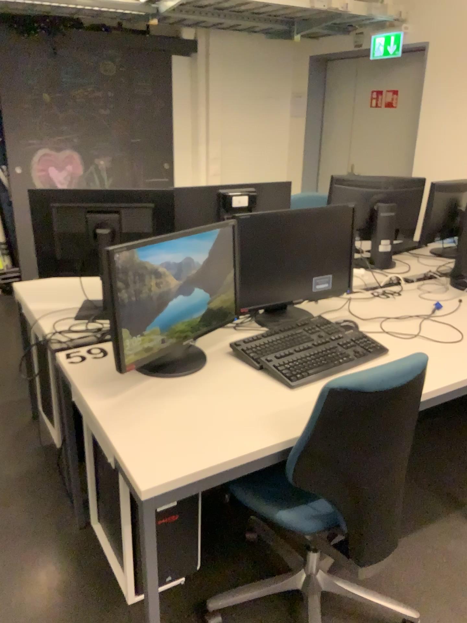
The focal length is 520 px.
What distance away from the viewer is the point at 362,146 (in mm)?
4691

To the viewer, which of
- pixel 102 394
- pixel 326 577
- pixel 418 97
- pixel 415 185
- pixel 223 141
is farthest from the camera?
pixel 223 141

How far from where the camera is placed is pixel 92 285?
7.66 feet

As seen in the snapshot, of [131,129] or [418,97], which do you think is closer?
[418,97]

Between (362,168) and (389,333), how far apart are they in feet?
10.1

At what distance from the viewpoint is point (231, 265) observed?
1813 millimetres

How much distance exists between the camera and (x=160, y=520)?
1.54 meters

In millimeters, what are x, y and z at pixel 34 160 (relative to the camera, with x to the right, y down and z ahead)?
(-1603, -1163, 4230)

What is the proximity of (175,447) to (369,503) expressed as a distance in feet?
1.67

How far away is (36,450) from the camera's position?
2.44 meters

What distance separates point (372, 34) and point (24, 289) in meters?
3.34

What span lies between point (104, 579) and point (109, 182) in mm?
3452

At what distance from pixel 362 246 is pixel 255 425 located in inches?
62.8

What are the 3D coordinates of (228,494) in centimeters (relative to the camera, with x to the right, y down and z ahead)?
(-1, 60, 165)

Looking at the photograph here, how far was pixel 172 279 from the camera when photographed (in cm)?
160

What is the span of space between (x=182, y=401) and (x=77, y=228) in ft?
3.00

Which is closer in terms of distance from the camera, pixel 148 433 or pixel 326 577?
pixel 148 433

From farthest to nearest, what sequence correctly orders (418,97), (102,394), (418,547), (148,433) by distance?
(418,97)
(418,547)
(102,394)
(148,433)

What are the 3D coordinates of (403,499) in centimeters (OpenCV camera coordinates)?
(72, 82, 221)

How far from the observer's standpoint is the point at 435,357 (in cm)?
183

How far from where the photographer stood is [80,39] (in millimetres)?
4129

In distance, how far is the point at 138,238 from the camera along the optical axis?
1938mm
